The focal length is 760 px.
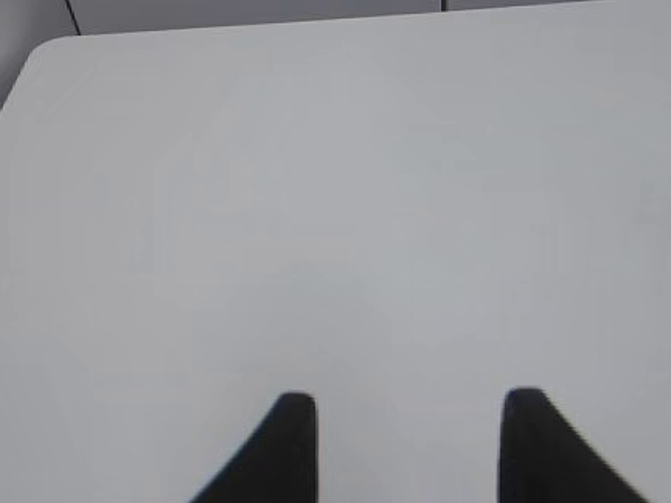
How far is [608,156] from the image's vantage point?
518 mm

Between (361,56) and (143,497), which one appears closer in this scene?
(143,497)

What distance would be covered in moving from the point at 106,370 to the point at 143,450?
59mm

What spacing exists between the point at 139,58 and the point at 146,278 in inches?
10.14

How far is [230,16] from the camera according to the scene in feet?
2.432

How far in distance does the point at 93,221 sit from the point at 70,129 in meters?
0.109

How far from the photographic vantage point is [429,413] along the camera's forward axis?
39.3 cm

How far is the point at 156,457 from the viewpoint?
39.3cm

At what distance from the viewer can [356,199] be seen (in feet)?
1.674

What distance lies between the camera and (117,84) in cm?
63.0

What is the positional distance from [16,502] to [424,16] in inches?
19.28

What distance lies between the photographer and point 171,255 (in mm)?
490

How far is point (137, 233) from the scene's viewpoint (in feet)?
1.660

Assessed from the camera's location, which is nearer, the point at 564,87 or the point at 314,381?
the point at 314,381

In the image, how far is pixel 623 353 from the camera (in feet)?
1.334

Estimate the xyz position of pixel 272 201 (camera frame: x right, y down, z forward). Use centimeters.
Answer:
(-4.2, -3.4, 51.6)

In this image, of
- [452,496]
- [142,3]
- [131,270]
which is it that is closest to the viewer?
[452,496]

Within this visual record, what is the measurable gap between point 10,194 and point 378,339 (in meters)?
0.286

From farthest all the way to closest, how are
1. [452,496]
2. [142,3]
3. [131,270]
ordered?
[142,3] → [131,270] → [452,496]

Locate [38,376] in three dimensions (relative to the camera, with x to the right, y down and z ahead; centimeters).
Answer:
(-16.1, 6.8, 43.5)

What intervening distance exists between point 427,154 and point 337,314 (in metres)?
0.155

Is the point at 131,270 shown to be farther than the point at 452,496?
Yes

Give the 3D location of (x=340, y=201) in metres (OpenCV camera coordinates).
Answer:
(0.004, -0.034, 0.510)
